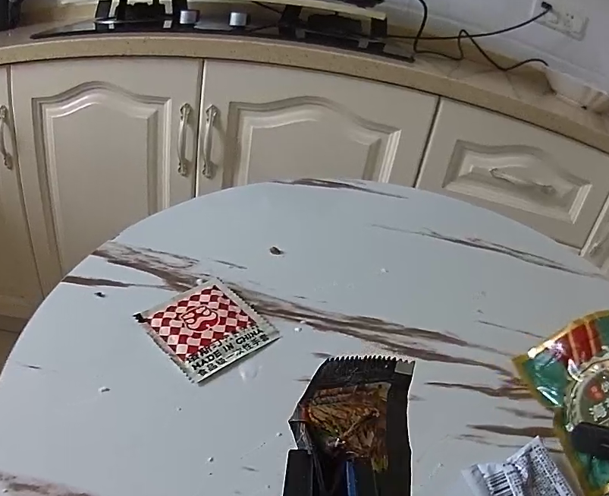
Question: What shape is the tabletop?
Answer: The tabletop is rounded.

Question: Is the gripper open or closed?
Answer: The gripper's jaws look close together at the bottom of the photo, but it isn't clear whether they are fully closed.

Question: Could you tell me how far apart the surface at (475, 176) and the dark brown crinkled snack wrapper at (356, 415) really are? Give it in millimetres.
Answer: Approximately 814 millimeters

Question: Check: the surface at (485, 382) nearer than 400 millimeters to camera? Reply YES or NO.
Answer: YES

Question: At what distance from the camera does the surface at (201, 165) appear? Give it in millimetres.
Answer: Approximately 880 millimeters

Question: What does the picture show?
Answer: A kitchen scene with several wrappers and packets lying on a white, brown-streaked surface, in front of cream cupboards and a stove.

